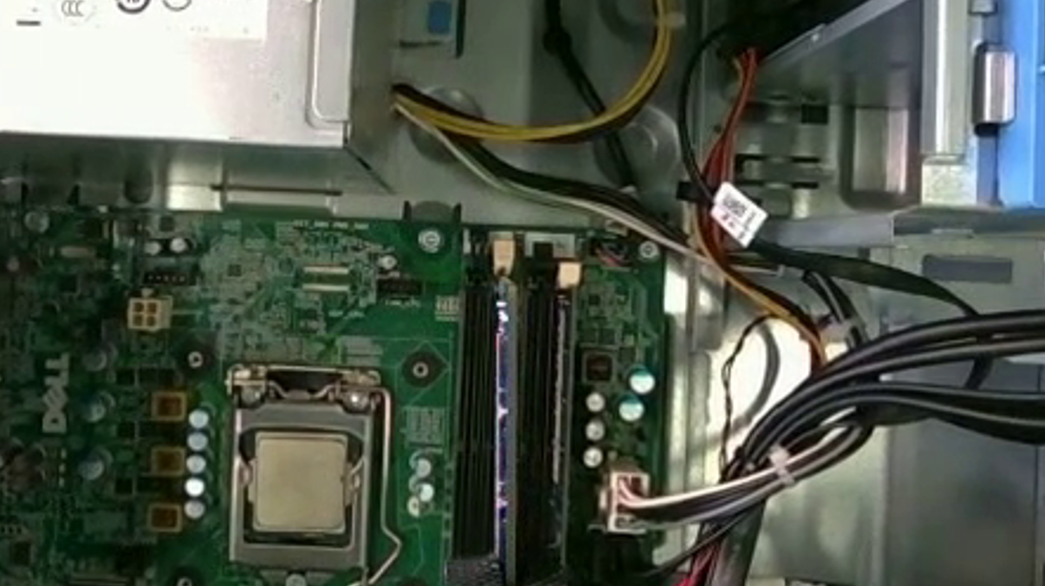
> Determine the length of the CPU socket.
Somewhere around 2.6 inches.
